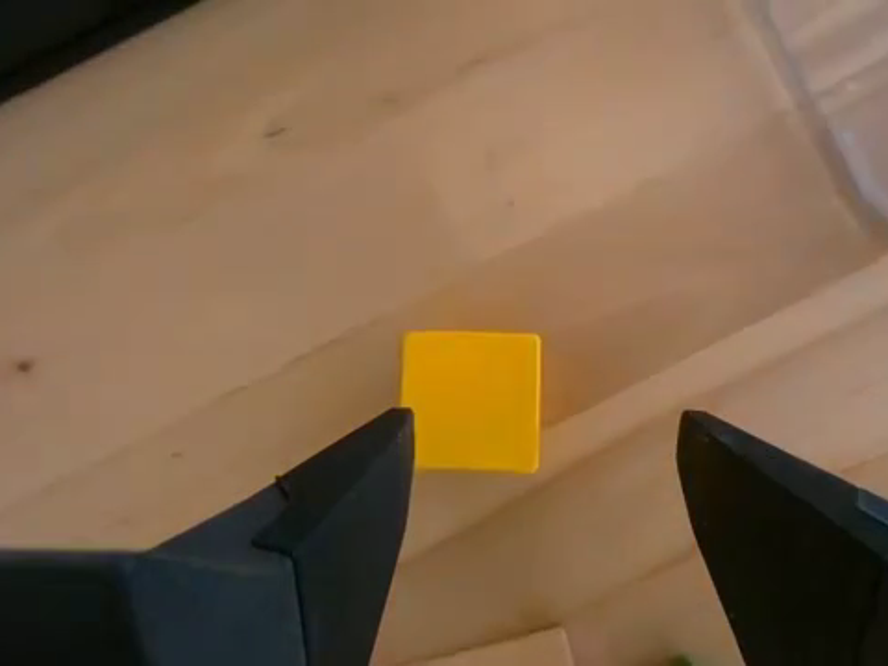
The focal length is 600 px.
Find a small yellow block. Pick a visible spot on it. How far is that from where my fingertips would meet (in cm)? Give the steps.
Where the fingertips would meet: at (545, 443), depth ~ 11.0 cm
Small yellow block: at (470, 370), depth ~ 13.7 cm
Forward = object depth - fingertip depth = 13.7 - 11.0 = 2.7 cm
Right of the fingertips ~ -1.5 cm
Down from the fingertips ~ -1.2 cm
Total distance = sqrt(forward**2 + right**2 + down**2) = sqrt(2.7**2 + (-1.5)**2 + (-1.2)**2) = 3.3 cm
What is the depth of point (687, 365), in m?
0.164
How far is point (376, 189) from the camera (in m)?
0.167
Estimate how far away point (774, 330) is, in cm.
16.5
